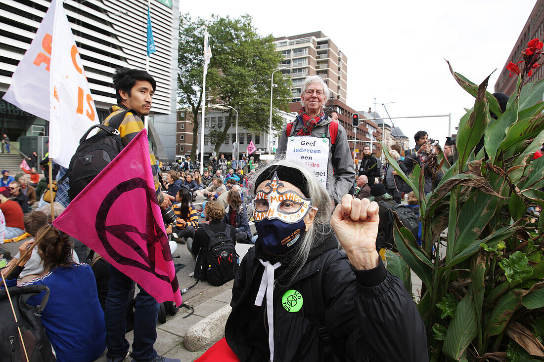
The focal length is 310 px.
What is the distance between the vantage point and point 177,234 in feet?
21.4

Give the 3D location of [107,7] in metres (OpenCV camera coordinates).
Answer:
(-12.46, -13.16, 23.47)

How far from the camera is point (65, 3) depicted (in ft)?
71.3

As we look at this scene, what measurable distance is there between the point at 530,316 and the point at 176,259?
5.54 metres

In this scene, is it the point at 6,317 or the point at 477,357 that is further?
the point at 6,317

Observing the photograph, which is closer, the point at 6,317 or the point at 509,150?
the point at 509,150

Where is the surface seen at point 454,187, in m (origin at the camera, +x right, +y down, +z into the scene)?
(0.78, 0.03, 1.32)

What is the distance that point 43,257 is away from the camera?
2428mm

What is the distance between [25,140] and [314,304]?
31732 mm

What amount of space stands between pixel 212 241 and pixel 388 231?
261 cm

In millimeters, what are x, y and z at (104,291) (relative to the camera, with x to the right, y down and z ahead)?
(-1717, 1136, 3186)

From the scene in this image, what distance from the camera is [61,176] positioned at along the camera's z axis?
14.5 feet

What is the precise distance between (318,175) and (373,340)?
6.29 feet

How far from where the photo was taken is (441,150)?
1.66 m

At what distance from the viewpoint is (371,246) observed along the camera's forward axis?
1.11 m

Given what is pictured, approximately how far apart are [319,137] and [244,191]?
17.8 ft

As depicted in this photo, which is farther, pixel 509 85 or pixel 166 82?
pixel 509 85

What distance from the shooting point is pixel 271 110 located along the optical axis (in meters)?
32.3

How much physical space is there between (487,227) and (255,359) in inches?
51.0

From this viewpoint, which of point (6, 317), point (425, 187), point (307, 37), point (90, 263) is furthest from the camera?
point (307, 37)

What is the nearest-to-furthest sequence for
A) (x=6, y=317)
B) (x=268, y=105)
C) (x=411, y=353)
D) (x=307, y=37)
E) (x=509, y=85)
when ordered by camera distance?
1. (x=411, y=353)
2. (x=6, y=317)
3. (x=268, y=105)
4. (x=509, y=85)
5. (x=307, y=37)

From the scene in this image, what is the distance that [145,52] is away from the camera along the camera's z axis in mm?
26656

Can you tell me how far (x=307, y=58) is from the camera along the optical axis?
69.5m
